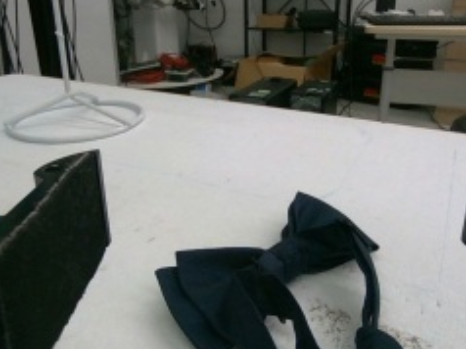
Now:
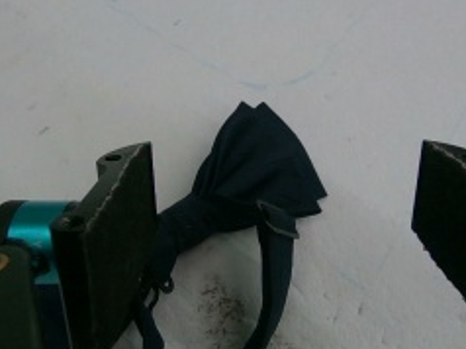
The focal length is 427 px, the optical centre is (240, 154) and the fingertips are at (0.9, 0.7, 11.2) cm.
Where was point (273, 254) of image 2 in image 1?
[363, 252]
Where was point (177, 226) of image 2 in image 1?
[282, 253]
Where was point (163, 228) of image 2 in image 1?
[272, 255]
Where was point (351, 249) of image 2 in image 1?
[412, 272]
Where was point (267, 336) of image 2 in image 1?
[376, 301]
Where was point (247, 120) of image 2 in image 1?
[305, 199]
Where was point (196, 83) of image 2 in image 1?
[255, 205]
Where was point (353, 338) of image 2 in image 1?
[443, 320]
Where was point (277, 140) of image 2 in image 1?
[328, 210]
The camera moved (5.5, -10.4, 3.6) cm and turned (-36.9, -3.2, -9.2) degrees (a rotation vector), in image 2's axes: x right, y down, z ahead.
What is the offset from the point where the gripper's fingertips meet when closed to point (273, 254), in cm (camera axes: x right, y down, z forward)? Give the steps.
In image 1: (363, 252)
Lens distortion: small
Corrected for the turn = (363, 252) rotated by (36.9, 3.2, 9.2) degrees = (402, -12)
Shift in y = -12 - 254 = -266 px
Pixels from centre = -12 - 154 = -166 px
Depth = (focal length * move down - pixels from centre * move ahead) / shift = (427 * (-10.4) - (-166) * 3.6) / (-266) = (-4440.8 - (-597.6)) / (-266) = -3843.2 / (-266) = 14.4 cm
Right of the camera = (x - centre x) * depth / focal length = (273 - 240) * 14.4 / 427 = 1.1 cm
Down from the camera = (y - centre y) * depth / focal length = (254 - 154) * 14.4 / 427 = 3.4 cm
From the fingertips = (right, down, depth) - fingertips = (1.1, 3.4, 14.4) - (0.9, 0.7, 11.2) = (0.2, 2.7, 3.2) cm
Would the fingertips close on that exact spot? no
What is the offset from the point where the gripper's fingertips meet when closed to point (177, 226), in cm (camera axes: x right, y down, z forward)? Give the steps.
In image 1: (282, 253)
Lens distortion: small
Corrected for the turn = (282, 253) rotated by (36.9, 3.2, 9.2) degrees = (317, -25)
Shift in y = -25 - 226 = -251 px
Pixels from centre = -25 - 154 = -179 px
Depth = (focal length * move down - pixels from centre * move ahead) / shift = (427 * (-10.4) - (-179) * 3.6) / (-251) = (-4440.8 - (-644.4)) / (-251) = -3796.4 / (-251) = 15.1 cm
Right of the camera = (x - centre x) * depth / focal length = (177 - 240) * 15.1 / 427 = -2.2 cm
Down from the camera = (y - centre y) * depth / focal length = (226 - 154) * 15.1 / 427 = 2.5 cm
From the fingertips = (right, down, depth) - fingertips = (-2.2, 2.5, 15.1) - (0.9, 0.7, 11.2) = (-3.1, 1.8, 3.9) cm
Would the fingertips close on that exact spot? no
